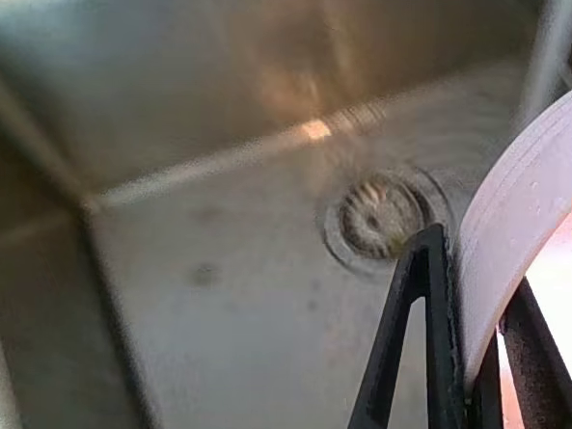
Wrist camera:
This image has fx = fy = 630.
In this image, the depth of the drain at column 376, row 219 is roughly 56 cm.
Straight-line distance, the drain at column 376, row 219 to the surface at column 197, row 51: 21 cm.
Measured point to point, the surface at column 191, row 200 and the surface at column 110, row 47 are 17 cm apart.
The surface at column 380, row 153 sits 58 cm from the camera.
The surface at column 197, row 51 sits 46 cm from the camera.
